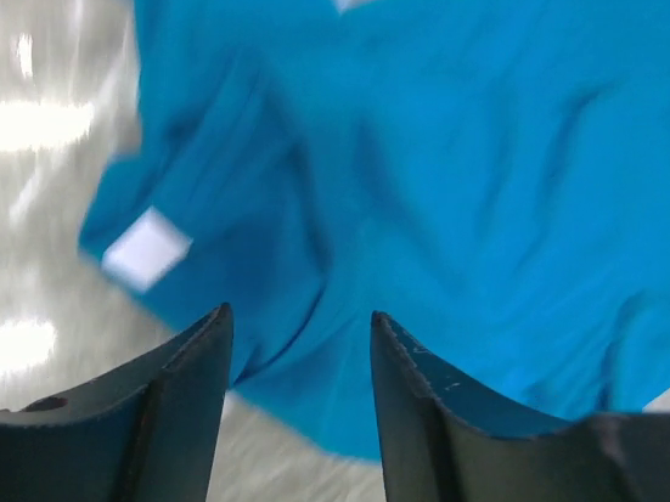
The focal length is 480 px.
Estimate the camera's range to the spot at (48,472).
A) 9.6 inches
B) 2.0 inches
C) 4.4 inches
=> B
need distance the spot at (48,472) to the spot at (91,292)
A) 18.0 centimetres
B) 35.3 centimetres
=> A
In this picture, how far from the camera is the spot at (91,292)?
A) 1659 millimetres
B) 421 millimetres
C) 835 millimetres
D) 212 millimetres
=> D
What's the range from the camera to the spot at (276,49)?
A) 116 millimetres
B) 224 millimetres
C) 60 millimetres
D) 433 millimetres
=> B
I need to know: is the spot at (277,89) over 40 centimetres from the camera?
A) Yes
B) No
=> B
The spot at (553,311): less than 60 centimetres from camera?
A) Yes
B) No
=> A
